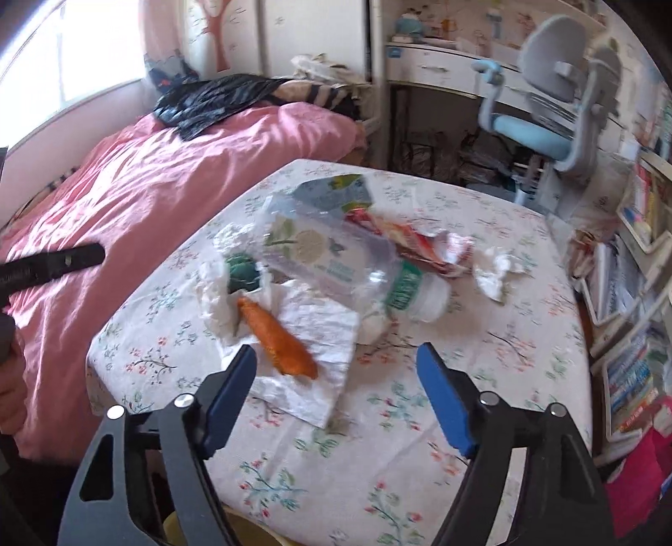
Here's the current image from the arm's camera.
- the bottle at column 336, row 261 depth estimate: 199 millimetres
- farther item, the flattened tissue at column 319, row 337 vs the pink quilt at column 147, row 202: The pink quilt
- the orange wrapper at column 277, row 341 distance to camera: 180 millimetres
